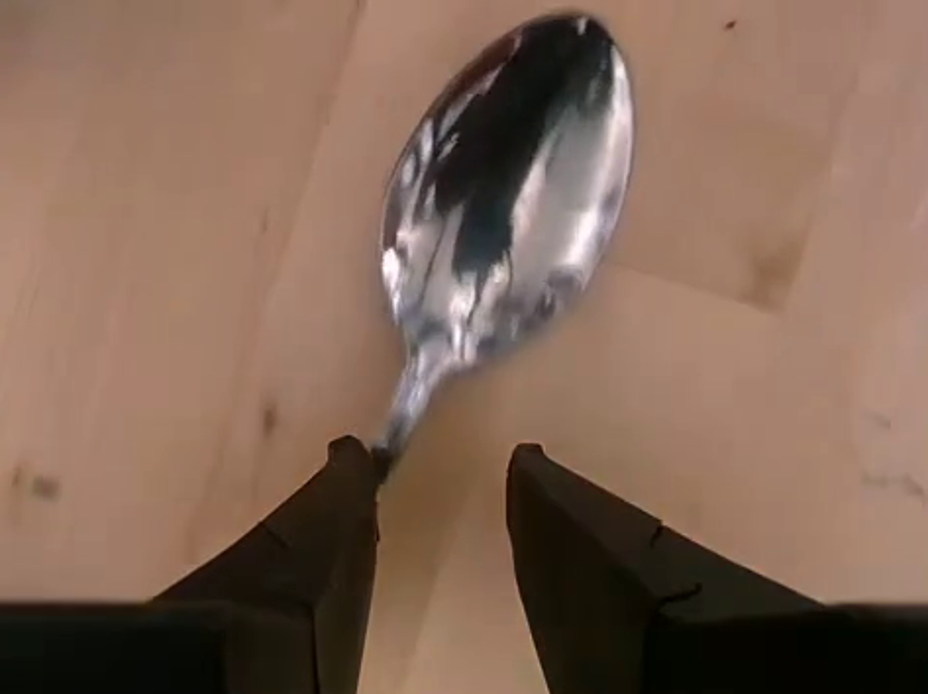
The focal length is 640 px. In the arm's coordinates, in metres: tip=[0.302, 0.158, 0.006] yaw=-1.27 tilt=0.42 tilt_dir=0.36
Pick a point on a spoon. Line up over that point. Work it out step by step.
Spoon: pixel (503, 187)
Spot straight below the gripper: (450, 467)
Gap right in the image ≈ 0.008 m
Gap up in the image ≈ 0.047 m
Image right, in the arm's axes = (cos(yaw), sin(yaw)) = (cos(-1.27), sin(-1.27)) = (0.296, -0.955)
Image up, in the arm's axes = (-sin(yaw), cos(yaw)) = (0.955, 0.296)
Move = gap right · image right + gap up · image up = 0.008 · (0.296, -0.955) + 0.047 · (0.955, 0.296) = (0.047, 0.006) m
Goal = tip + move = (0.302, 0.158) + (0.047, 0.006) = (0.349, 0.164) m
Distance to move = √(0.047² + 0.006²) = 0.047 m
Already lined up (within 0.02 m)? 0.047 ≥ 0.02, so no
